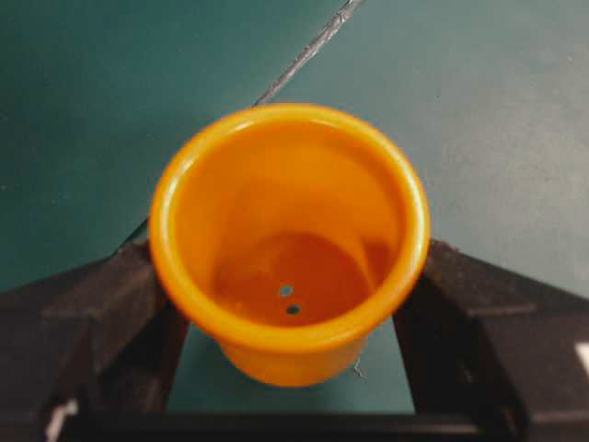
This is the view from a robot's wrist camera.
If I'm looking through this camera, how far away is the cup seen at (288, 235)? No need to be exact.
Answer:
158 mm
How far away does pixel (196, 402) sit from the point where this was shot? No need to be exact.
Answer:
164 mm
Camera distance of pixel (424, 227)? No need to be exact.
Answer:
114 mm
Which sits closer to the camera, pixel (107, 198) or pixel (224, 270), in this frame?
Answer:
pixel (224, 270)
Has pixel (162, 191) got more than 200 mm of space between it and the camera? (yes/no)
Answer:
no
